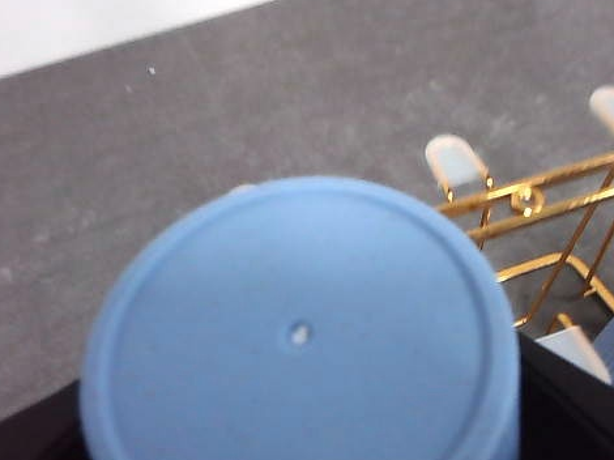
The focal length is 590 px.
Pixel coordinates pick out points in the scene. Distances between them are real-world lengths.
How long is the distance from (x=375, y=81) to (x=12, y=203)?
30.5 centimetres

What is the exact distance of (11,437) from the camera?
8.6 centimetres

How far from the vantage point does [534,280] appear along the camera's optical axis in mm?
378

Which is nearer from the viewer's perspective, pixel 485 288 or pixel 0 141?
pixel 485 288

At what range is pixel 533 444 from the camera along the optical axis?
0.342 ft

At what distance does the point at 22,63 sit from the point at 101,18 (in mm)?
78

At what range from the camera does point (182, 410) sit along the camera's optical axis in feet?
0.26

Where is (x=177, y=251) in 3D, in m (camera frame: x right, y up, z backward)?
(-0.020, -0.003, -0.094)

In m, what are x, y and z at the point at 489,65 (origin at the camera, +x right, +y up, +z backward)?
(0.160, 0.144, -0.514)

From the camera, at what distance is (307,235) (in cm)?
9.3

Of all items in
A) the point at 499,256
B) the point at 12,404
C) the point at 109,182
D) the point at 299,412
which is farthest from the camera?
the point at 109,182

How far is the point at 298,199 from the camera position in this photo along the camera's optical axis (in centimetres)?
9.7

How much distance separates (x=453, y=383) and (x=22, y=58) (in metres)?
0.54

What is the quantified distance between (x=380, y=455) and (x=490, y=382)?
0.056 ft

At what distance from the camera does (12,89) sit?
538mm

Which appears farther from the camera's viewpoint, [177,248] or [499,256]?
[499,256]

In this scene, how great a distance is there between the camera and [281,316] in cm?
8.5

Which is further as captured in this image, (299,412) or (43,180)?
(43,180)

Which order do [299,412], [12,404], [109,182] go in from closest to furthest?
[299,412], [12,404], [109,182]

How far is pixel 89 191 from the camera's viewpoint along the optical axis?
0.46m

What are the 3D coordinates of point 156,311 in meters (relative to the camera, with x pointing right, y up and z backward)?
(-0.022, -0.012, -0.088)

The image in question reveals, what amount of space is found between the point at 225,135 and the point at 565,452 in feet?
1.38
